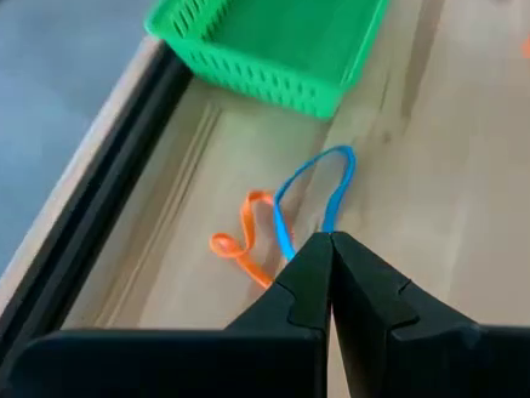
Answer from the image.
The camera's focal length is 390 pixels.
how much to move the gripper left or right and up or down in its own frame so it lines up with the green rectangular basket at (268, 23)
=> Left: 3.0 cm; up: 6.6 cm.
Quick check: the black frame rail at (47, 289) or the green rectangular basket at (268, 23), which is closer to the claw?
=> The black frame rail.
